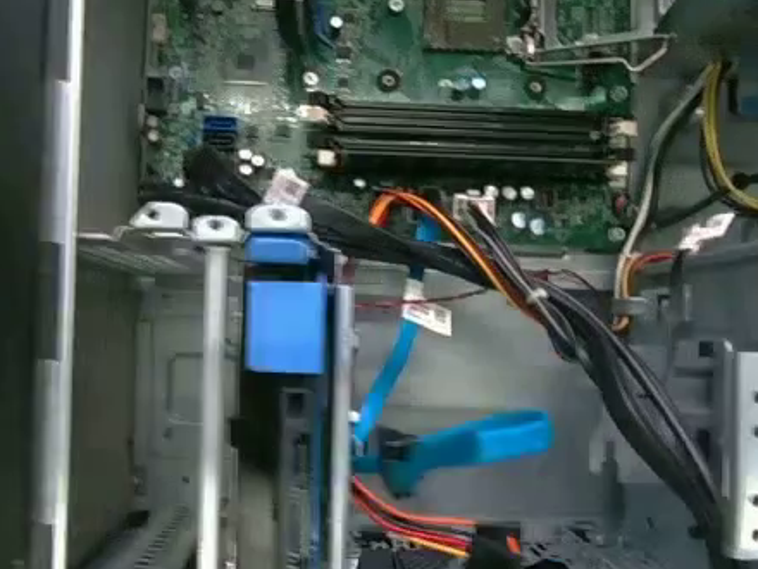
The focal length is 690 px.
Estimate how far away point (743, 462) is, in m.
0.204
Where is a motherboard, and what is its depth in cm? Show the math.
Position in the image: (445, 47)
Endpoints: (147, 59), (634, 75)
Size in pixels = √((634 − 147)² + (75 − 59)²) = 487 px
Real size ≈ 24.4 cm
Depth = focal length × real size ÷ size in pixels = 690 × 24.4 ÷ 487 = 34.6 cm
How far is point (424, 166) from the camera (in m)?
0.336
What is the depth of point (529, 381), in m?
0.361
